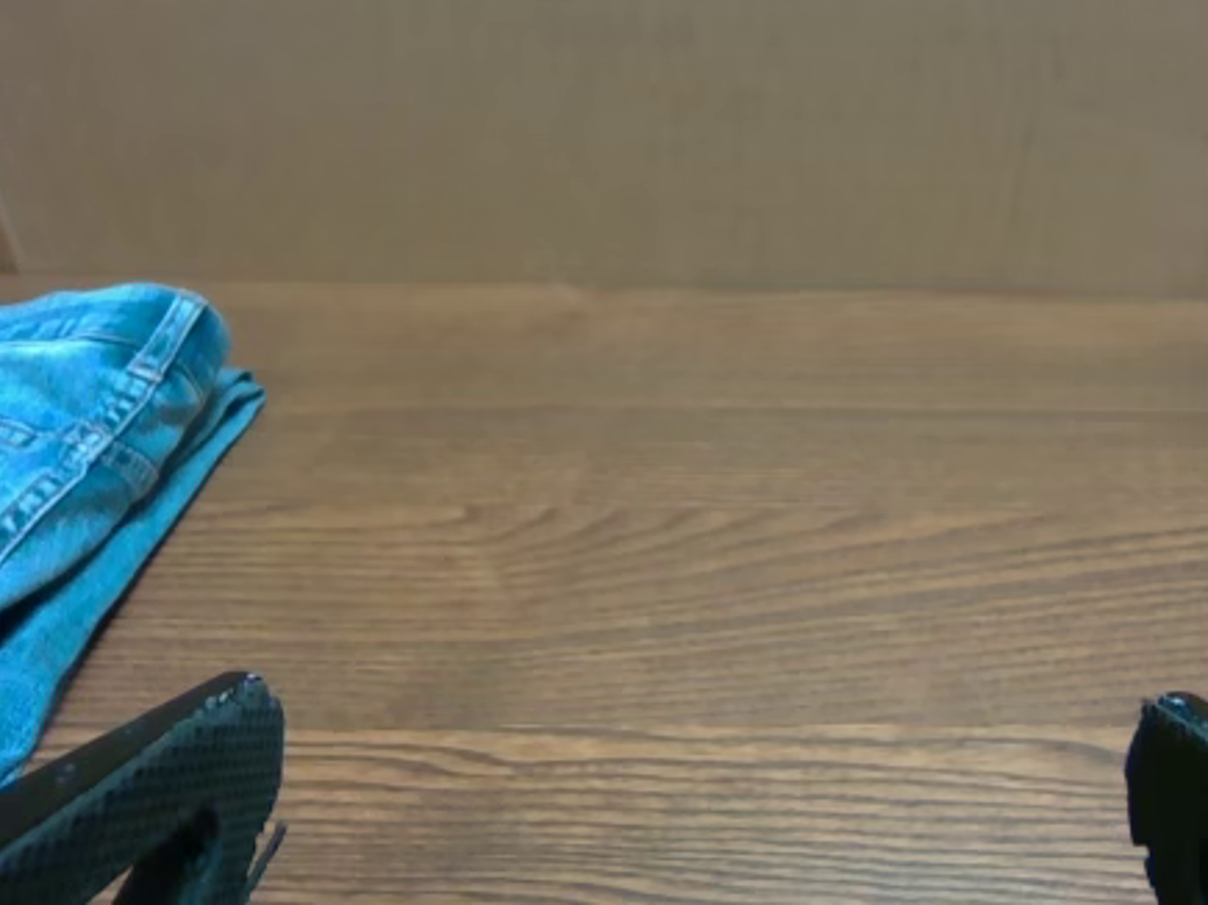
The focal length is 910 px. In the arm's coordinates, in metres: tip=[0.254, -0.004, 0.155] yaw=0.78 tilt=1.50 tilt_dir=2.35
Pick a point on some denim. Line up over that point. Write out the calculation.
Denim: pixel (34, 420)
Spot straight below the gripper: below the picture
Gap right in the picture ≈ -0.264 m
Gap up in the picture ≈ 0.238 m
Picture right, in the arm's axes = (cos(yaw), sin(yaw)) = (cos(0.78), sin(0.78)) = (0.711, 0.703)
Picture up, in the arm's axes = (-sin(yaw), cos(yaw)) = (-0.703, 0.711)
Move = gap right × picture right + gap up × picture up = -0.264 × (0.711, 0.703) + 0.238 × (-0.703, 0.711) = (-0.355, -0.016) m
Goal = tip + move = (0.254, -0.004) + (-0.355, -0.016) = (-0.101, -0.020) m
Length of the move = √((-0.355)² + (-0.016)²) = 0.355 m
Lined up already (within 0.02 m)? 0.355 ≥ 0.02, so no
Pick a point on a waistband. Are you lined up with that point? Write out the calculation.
Waistband: pixel (145, 317)
Spot straight below the gripper: below the picture
Gap right in the picture ≈ -0.240 m
Gap up in the picture ≈ 0.287 m
Picture right, in the arm's axes = (cos(yaw), sin(yaw)) = (cos(0.78), sin(0.78)) = (0.711, 0.703)
Picture up, in the arm's axes = (-sin(yaw), cos(yaw)) = (-0.703, 0.711)
Move = gap right × picture right + gap up × picture up = -0.240 × (0.711, 0.703) + 0.287 × (-0.703, 0.711) = (-0.372, 0.035) m
Goal = tip + move = (0.254, -0.004) + (-0.372, 0.035) = (-0.118, 0.031) m
Length of the move = √((-0.372)² + 0.035²) = 0.374 m
Lined up (within 0.02 m)? 0.374 ≥ 0.02, so no
